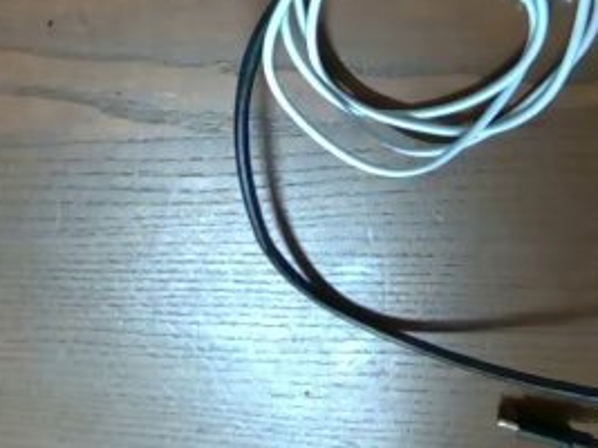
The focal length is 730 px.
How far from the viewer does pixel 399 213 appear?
0.25 metres

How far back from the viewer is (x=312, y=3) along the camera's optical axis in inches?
8.16

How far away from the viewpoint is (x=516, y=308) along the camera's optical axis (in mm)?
259

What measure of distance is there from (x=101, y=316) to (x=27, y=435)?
79 mm

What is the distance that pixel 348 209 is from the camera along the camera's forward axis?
247 millimetres

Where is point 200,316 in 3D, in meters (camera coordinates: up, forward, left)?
(-0.035, 0.275, 0.038)

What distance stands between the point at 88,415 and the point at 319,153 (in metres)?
0.15

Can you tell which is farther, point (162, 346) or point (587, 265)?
point (162, 346)

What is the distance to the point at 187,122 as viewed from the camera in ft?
0.78

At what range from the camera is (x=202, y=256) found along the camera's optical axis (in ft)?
0.86

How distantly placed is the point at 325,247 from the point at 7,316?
13.2 centimetres

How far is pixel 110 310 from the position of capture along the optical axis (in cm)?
27.8

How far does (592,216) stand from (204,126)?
12.7 centimetres

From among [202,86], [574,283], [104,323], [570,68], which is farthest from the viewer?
[104,323]

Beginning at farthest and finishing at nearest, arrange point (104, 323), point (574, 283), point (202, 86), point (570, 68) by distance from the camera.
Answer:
point (104, 323)
point (574, 283)
point (202, 86)
point (570, 68)

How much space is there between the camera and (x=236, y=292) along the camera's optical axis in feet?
0.88

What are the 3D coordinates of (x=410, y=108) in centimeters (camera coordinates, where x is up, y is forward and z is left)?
(3.6, 22.9, -3.4)

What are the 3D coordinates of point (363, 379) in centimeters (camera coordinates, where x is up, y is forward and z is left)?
(-5.8, 28.0, -2.3)

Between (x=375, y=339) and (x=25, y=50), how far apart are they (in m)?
0.16

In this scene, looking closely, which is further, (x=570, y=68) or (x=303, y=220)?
(x=303, y=220)

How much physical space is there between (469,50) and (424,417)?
0.14 m

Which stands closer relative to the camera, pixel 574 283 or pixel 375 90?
pixel 375 90

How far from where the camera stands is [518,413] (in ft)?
0.92
